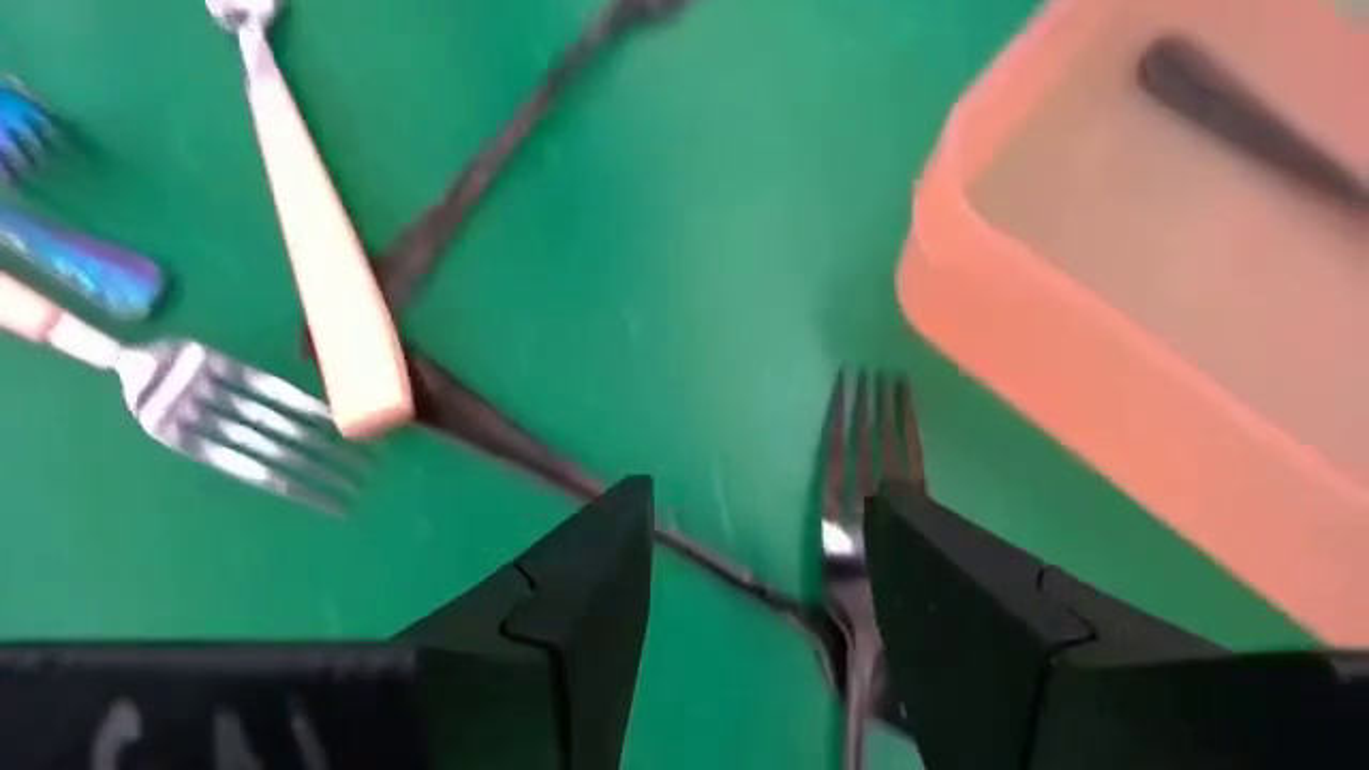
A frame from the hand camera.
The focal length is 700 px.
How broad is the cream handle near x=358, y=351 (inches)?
It measures about 0.7 in.
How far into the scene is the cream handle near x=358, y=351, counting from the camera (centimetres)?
I'd say 18.4 cm.
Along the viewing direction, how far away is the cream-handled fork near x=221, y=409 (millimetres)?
Approximately 192 mm.
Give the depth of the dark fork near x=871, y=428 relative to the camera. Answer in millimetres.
The camera is 194 mm from the dark fork near x=871, y=428.
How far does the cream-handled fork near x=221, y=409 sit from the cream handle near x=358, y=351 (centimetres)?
Roughly 4.6 cm.
